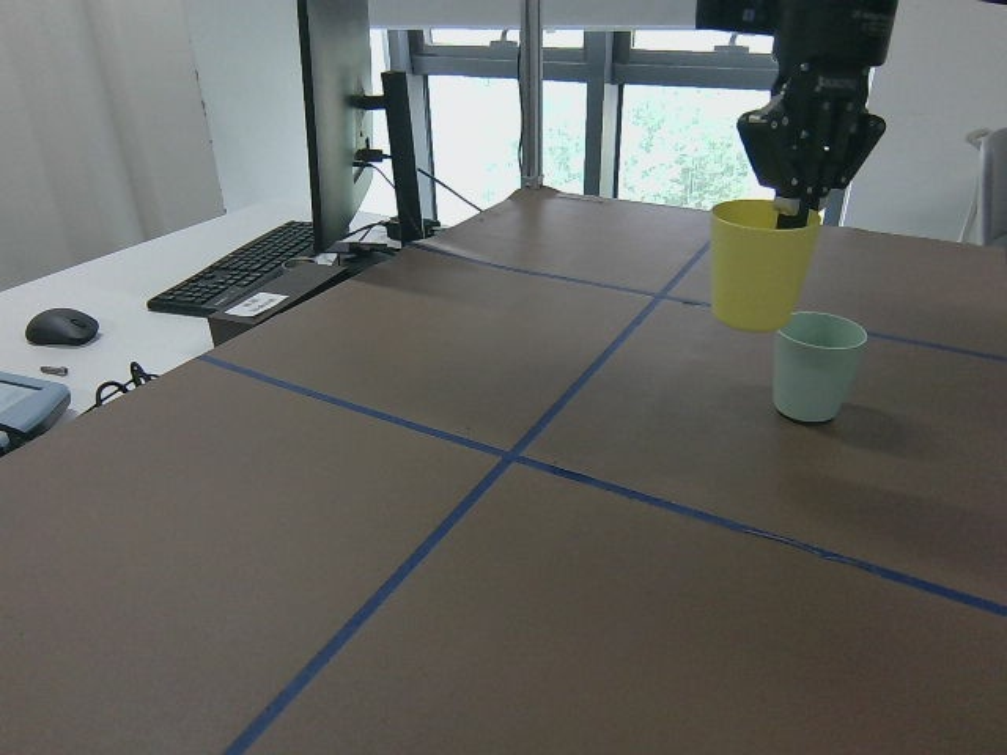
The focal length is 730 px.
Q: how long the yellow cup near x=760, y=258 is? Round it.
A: roughly 4 inches
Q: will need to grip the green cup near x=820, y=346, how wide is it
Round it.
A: roughly 3 inches
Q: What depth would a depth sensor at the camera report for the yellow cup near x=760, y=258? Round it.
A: roughly 20 inches
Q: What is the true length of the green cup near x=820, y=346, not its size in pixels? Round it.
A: roughly 4 inches
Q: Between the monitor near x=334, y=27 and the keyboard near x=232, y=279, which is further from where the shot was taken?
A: the keyboard
